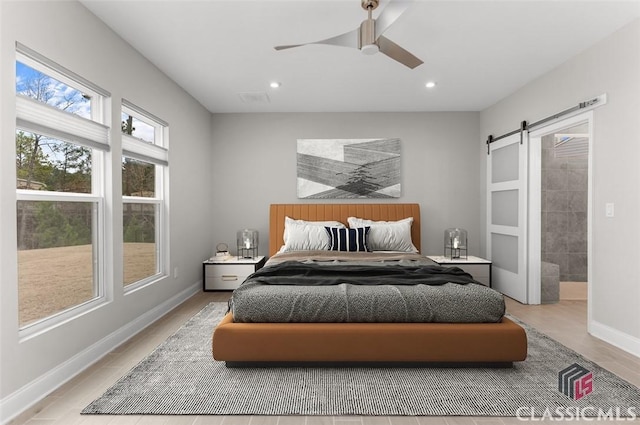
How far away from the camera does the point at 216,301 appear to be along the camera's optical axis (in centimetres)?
459

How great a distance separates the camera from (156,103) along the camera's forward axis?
387 cm

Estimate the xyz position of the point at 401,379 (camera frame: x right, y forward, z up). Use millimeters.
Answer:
(520, 2459, -1066)

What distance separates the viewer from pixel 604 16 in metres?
2.83

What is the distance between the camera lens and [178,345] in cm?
310

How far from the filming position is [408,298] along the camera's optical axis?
2664mm

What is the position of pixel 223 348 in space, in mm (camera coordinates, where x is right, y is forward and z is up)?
(-642, 2564, -905)

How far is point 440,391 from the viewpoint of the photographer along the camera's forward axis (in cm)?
230

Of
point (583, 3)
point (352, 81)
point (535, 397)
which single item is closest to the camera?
point (535, 397)

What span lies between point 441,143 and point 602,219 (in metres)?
2.56

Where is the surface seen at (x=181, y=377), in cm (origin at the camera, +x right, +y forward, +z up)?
(-90, 251, -107)

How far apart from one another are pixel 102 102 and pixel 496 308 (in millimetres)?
3327

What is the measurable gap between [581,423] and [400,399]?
0.92 meters

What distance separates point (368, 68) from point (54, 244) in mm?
3074

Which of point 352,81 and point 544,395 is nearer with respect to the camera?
point 544,395

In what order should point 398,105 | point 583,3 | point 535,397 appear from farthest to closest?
point 398,105
point 583,3
point 535,397

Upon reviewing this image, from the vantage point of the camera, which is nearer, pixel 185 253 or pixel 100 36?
pixel 100 36

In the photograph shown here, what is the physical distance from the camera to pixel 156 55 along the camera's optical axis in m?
3.53

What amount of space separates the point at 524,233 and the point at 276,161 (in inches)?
131

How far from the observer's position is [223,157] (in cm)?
560

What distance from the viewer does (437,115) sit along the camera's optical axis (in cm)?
551

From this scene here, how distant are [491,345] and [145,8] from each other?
332cm
